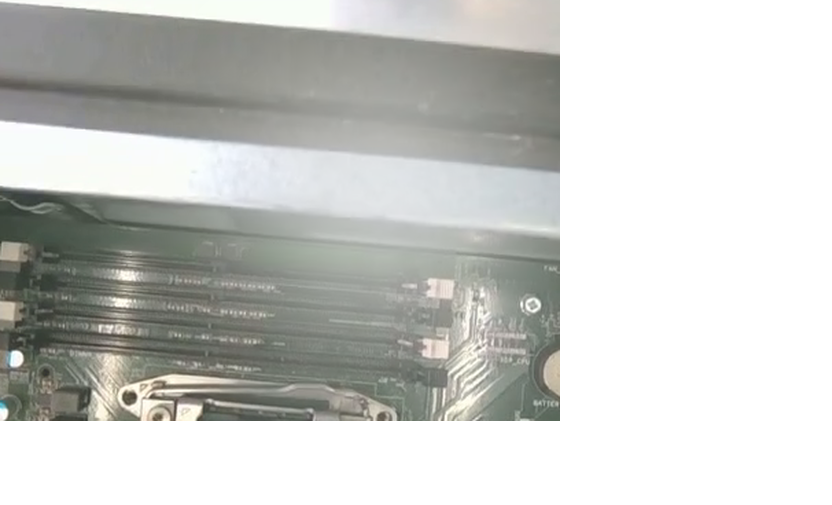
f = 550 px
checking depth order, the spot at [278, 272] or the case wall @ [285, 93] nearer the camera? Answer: the case wall @ [285, 93]
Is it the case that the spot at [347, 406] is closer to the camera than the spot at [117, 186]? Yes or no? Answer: no
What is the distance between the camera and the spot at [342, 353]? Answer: 0.197 m
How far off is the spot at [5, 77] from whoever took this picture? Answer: 0.055 m
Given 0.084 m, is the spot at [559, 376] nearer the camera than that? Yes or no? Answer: no
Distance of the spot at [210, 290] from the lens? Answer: 0.199 m
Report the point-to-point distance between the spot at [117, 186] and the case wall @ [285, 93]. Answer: 0.019 m
